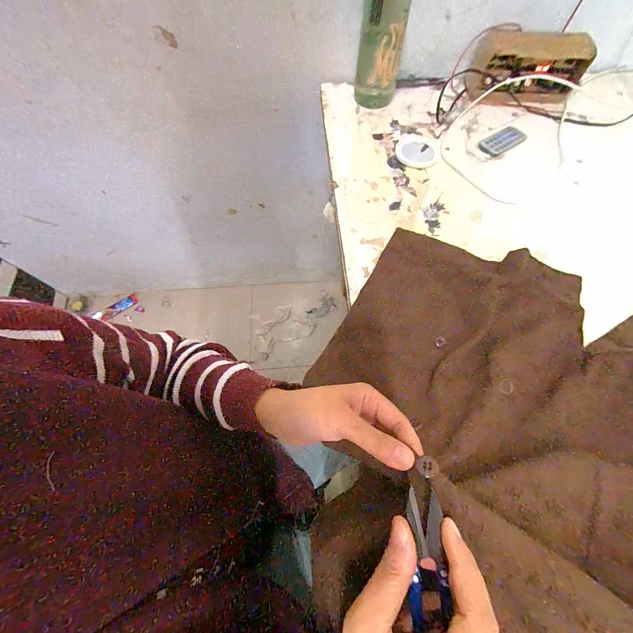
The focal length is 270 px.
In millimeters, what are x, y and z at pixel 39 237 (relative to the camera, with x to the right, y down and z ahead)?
(-885, -251, 876)

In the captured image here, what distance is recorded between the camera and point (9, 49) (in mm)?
417

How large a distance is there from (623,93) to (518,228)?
1.514ft

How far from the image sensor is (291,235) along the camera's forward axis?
1.026 metres

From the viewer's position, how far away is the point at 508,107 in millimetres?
525

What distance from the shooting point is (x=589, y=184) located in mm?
449

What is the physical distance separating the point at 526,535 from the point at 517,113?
67.3 cm

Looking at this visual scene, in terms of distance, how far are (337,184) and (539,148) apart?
1.178 ft

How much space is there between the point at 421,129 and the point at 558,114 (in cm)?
26.7

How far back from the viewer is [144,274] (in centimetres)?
108.6

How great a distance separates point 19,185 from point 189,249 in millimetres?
442

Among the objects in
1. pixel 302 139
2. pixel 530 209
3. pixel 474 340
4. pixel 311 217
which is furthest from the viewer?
pixel 311 217

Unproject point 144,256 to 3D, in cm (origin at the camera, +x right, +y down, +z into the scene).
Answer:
(-64.3, -22.5, 102.4)

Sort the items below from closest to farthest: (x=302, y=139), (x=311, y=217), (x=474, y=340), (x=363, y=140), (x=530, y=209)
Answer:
(x=474, y=340)
(x=530, y=209)
(x=363, y=140)
(x=302, y=139)
(x=311, y=217)

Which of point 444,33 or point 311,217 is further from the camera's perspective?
point 311,217

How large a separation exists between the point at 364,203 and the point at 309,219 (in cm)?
56.1

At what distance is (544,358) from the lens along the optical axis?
31.2cm

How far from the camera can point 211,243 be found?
39.59 inches

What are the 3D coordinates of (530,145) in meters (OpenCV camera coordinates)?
(0.371, -0.297, 0.476)

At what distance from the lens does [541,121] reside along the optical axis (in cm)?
51.3

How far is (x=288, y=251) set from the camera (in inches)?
42.89

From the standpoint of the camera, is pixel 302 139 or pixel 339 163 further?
pixel 302 139

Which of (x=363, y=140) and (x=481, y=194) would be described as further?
(x=363, y=140)
